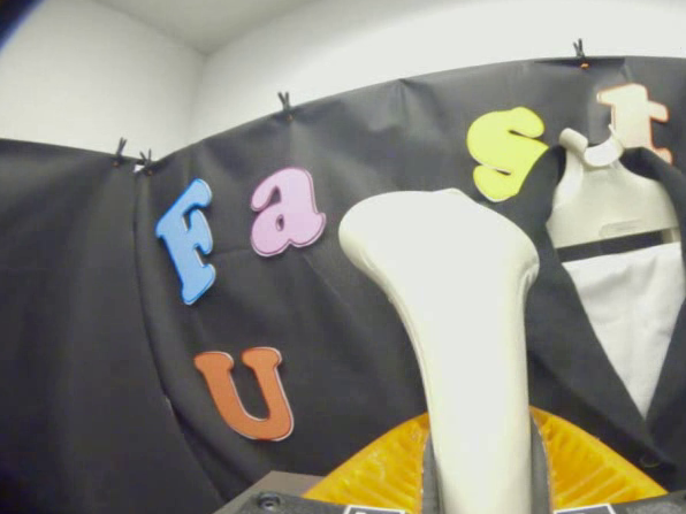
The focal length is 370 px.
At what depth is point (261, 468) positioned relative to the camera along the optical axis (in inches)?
34.82

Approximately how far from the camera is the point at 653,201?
0.260 meters

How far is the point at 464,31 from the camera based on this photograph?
0.836 m

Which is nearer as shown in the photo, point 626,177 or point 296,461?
point 626,177

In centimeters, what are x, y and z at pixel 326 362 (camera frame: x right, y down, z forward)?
(-5.2, 27.1, 82.5)

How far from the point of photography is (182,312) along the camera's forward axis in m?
1.011

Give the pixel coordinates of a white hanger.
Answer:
(601,202)

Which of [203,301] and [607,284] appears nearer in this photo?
[607,284]

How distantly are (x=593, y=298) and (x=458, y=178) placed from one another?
0.558m

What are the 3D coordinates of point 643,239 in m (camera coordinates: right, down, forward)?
(0.273, -0.021, 0.260)

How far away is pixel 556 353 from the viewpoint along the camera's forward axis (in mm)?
241

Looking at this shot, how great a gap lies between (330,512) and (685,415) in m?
0.328

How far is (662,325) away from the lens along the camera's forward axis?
22.5 cm

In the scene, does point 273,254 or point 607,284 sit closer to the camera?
point 607,284

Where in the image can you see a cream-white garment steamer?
(462,350)

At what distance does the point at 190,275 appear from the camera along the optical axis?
1001 mm

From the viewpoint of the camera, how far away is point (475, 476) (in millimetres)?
89

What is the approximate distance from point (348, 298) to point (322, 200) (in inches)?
10.29

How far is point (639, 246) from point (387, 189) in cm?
60.2
